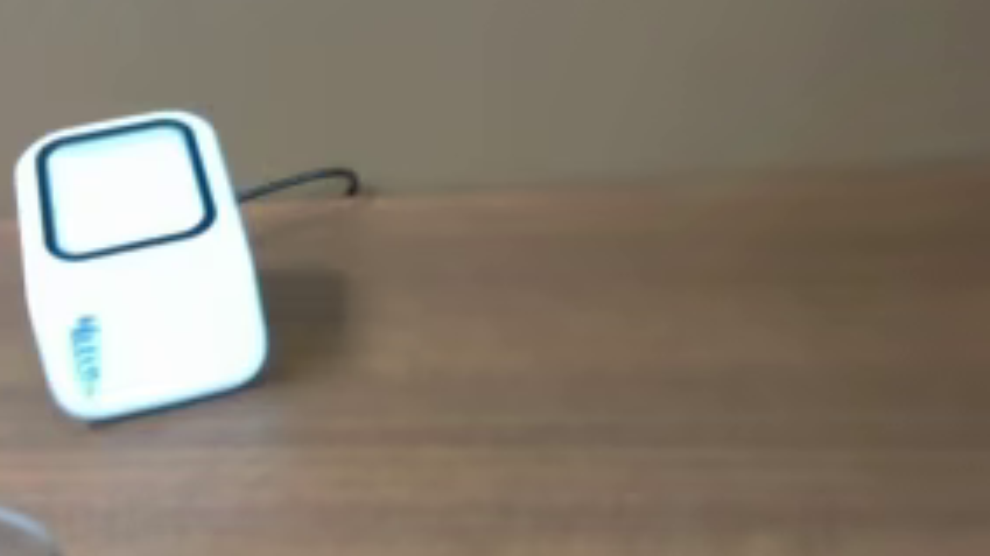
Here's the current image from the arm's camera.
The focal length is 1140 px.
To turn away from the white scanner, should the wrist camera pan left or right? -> Right.
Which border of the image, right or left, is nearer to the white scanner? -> Left.
